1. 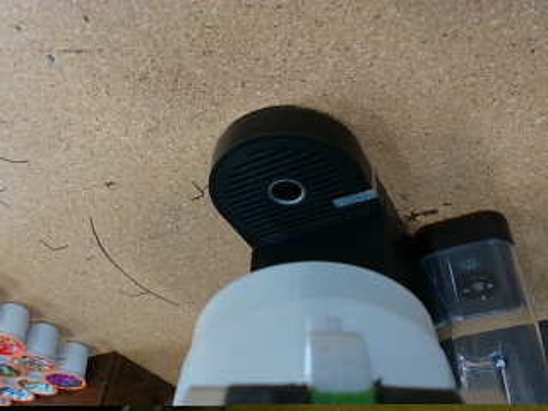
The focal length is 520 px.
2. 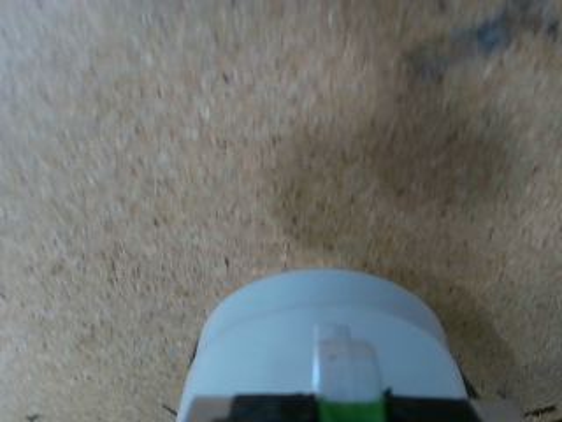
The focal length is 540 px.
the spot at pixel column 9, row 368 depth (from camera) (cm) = 26
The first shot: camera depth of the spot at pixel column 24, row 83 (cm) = 37
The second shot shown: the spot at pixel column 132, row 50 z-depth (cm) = 16
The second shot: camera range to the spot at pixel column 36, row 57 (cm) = 16
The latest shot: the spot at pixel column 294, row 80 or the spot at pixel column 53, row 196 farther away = spot at pixel column 53, row 196
